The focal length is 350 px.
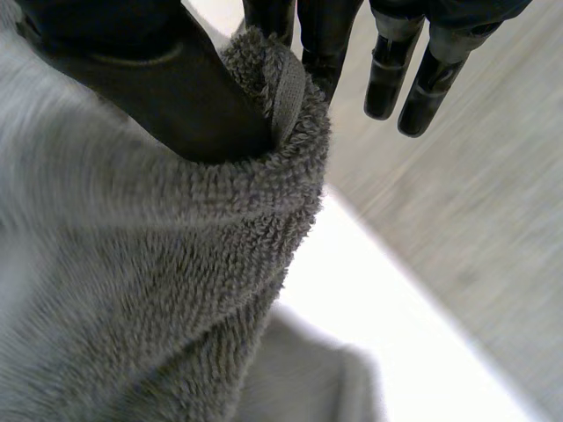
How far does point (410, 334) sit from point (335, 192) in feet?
1.060

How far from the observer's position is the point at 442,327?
53.6 cm

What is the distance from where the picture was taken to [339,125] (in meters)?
0.724

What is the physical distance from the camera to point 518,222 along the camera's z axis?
52.8 cm

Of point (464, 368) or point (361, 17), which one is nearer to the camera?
point (464, 368)

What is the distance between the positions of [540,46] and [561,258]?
31.4 centimetres

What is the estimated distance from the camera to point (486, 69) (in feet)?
1.820

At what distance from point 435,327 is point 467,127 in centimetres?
32.9

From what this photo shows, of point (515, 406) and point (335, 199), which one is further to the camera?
point (335, 199)

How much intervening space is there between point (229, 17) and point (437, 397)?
34.65 inches

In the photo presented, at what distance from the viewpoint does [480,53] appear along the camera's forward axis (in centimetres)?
55.8

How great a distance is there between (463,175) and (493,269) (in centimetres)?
15.9

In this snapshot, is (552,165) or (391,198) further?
(391,198)

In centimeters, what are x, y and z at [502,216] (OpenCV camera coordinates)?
(35.3, 1.4, 54.2)

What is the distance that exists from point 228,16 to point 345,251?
656 millimetres

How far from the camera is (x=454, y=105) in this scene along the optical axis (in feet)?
1.919

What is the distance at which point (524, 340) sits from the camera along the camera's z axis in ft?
1.720

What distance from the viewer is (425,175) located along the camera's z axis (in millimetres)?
616

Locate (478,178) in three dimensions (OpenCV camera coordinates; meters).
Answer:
(0.326, -0.049, 0.563)

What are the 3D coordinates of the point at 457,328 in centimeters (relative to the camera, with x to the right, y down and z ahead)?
(29.2, 19.6, 56.1)

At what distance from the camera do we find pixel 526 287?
0.522 meters
